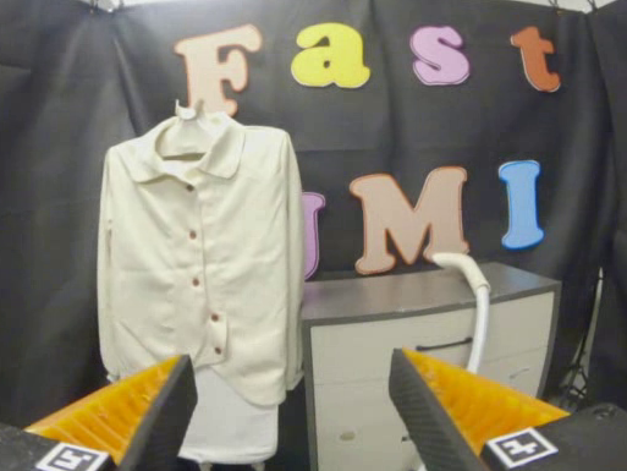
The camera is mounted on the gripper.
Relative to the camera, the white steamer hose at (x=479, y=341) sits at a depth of 26.5 inches.
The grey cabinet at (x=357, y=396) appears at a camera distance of 30.6 inches.
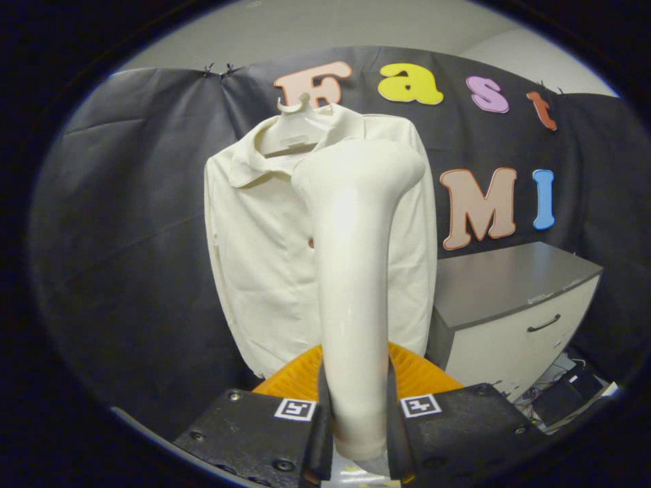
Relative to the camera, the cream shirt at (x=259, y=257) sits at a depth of 13.7 inches.
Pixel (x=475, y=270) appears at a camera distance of 17.6 inches.
